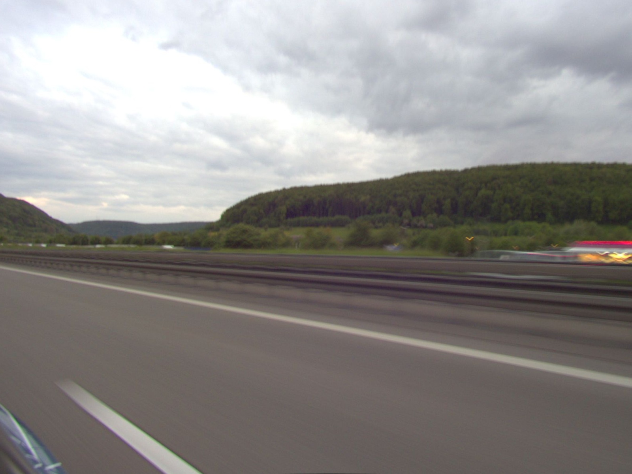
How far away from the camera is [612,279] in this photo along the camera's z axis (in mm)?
5367

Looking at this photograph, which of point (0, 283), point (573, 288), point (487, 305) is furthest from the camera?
point (0, 283)

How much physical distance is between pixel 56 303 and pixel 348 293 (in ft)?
25.3

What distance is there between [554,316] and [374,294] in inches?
127

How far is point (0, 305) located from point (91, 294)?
2.45m

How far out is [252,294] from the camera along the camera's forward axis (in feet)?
39.9

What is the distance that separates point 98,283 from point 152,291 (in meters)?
4.44

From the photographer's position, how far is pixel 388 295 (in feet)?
24.9

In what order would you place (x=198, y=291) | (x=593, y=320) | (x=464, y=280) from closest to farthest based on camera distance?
(x=593, y=320) < (x=464, y=280) < (x=198, y=291)

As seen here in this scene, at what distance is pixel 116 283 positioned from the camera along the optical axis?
16236mm

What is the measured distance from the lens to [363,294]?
8049 millimetres

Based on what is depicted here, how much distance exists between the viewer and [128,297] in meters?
11.9

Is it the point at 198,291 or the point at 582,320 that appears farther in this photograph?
the point at 198,291

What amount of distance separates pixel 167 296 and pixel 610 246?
68.2 m

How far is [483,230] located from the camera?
1558 inches

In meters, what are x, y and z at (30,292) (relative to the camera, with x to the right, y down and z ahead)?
(-9.30, 1.77, 13.30)

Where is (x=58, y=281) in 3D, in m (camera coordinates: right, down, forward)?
(-11.11, 1.86, 17.57)

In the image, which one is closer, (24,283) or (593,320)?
(593,320)

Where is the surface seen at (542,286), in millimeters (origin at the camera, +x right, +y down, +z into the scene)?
(4686, 989, 7959)

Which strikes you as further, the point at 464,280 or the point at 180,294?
the point at 180,294

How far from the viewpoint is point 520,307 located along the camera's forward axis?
5984 mm

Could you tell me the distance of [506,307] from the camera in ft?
20.0

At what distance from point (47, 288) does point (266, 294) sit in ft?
27.4
